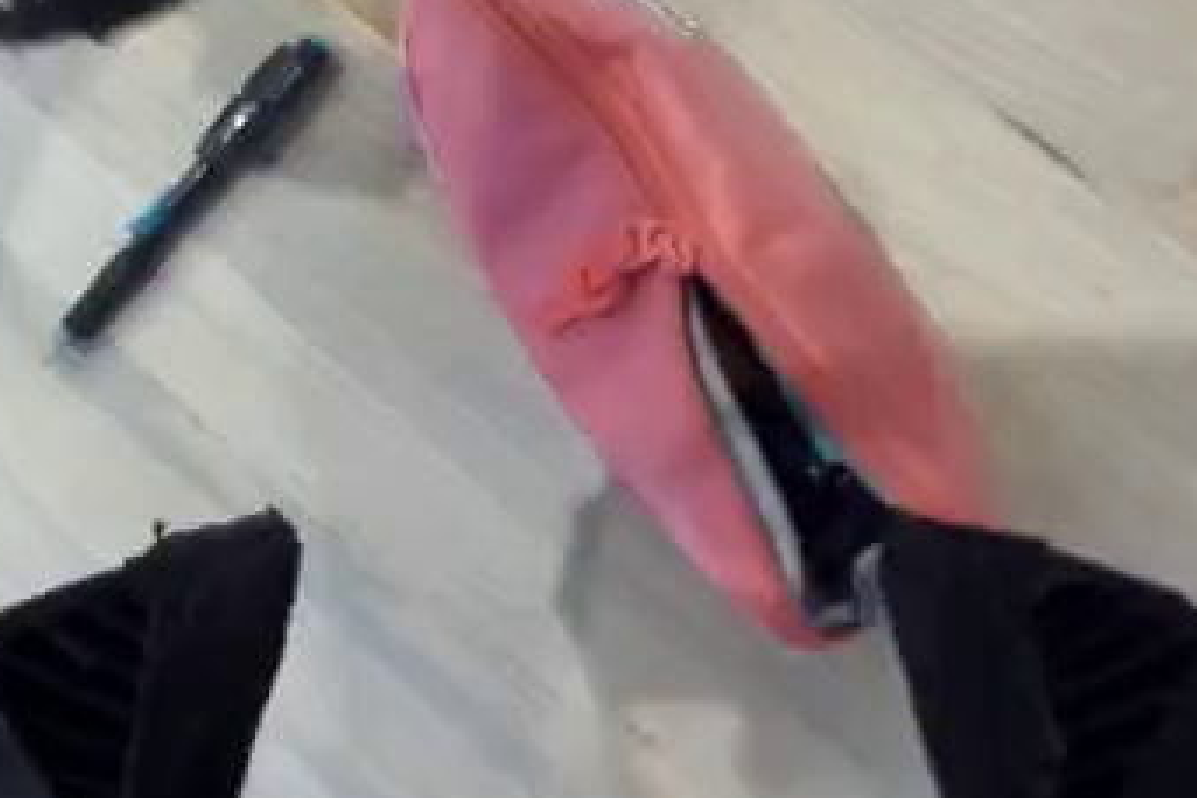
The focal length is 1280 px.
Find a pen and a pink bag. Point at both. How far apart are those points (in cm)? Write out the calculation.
Pen: pixel (264, 110), depth ~ 40.9 cm
Pink bag: pixel (715, 313), depth ~ 30.2 cm
Gap across the image ~ 15.3 cm
Depth gap = 40.9 - 30.2 = 10.7 cm
Distance = sqrt(gap across the image**2 + depth gap**2) = sqrt(15.3**2 + 10.7**2) = 18.7 cm
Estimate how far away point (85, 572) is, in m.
0.445
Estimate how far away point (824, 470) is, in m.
0.300
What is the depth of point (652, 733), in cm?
40.0
